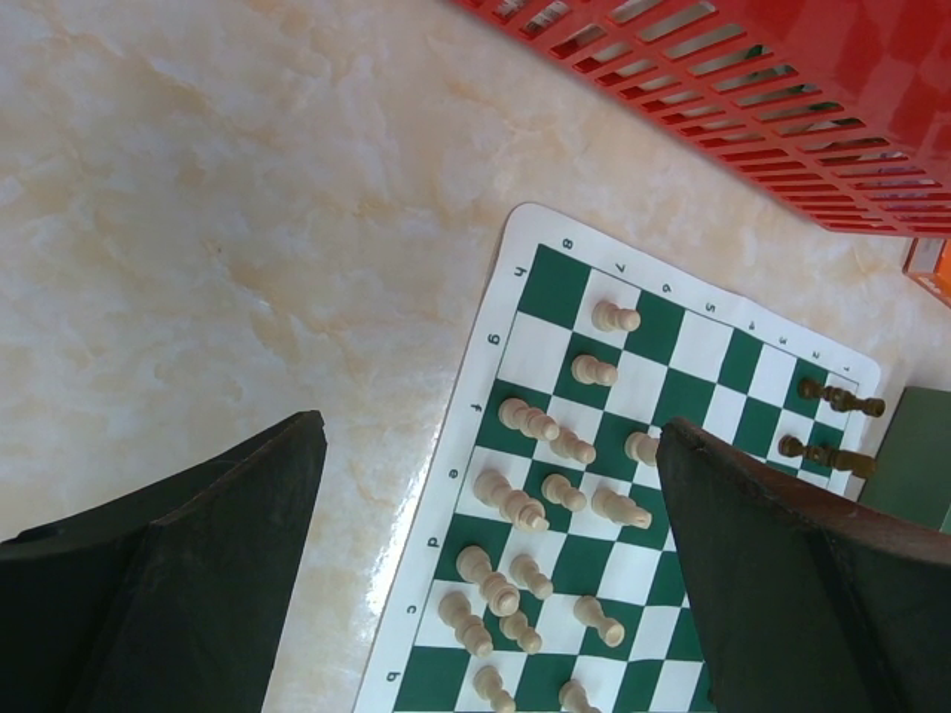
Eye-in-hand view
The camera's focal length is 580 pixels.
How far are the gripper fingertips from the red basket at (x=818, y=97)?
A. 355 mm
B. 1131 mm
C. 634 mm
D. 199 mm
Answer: D. 199 mm
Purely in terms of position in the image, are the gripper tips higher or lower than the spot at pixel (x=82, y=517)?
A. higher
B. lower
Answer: A. higher
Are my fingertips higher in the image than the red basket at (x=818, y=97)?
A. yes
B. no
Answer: B. no
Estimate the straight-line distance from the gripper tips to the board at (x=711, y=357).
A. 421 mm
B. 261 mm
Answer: B. 261 mm
